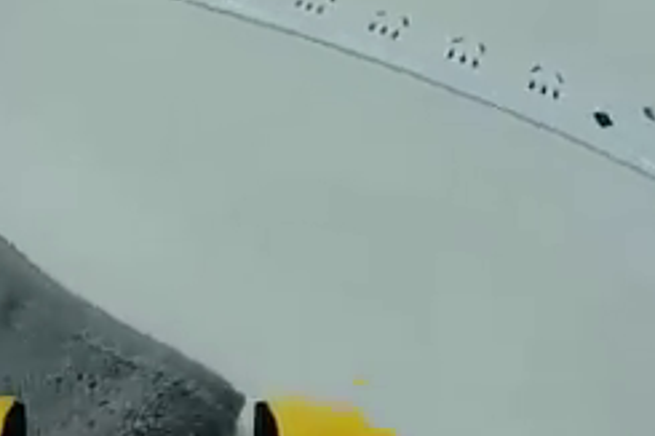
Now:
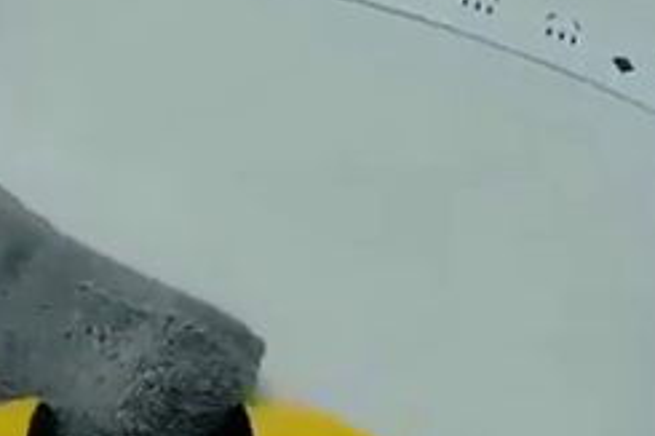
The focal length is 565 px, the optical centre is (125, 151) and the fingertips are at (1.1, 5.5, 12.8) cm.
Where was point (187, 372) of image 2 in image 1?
[174, 424]
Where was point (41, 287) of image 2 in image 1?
[34, 334]
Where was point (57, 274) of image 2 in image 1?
[50, 322]
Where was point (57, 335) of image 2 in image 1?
[49, 380]
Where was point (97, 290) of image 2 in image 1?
[89, 339]
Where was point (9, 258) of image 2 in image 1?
[4, 305]
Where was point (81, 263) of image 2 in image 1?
[74, 313]
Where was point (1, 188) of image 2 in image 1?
out of view
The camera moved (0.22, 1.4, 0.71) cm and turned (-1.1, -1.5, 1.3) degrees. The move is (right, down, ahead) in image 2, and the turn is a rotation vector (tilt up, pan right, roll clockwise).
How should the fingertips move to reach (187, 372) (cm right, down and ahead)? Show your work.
Match in image 1: (174, 424)
Lens distortion: too large to triangulate
Depth by eye: about 11.7 cm
Right of the camera: about 1.4 cm
Down from the camera: about 4.9 cm
Offset = (right, down, depth) - fingertips = (1.4, 4.9, 11.7) - (1.1, 5.5, 12.8) = (0.3, -0.6, -1.1) cm
Between the fingers? yes
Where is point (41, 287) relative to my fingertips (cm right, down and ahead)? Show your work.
Match in image 1: (34, 334)
Lens distortion: too large to triangulate
Depth by eye: about 14.8 cm
Right of the camera: about -2.3 cm
Down from the camera: about 3.7 cm
Offset = (right, down, depth) - fingertips = (-2.3, 3.7, 14.8) - (1.1, 5.5, 12.8) = (-3.4, -1.8, 2.0) cm
Between the fingers? no
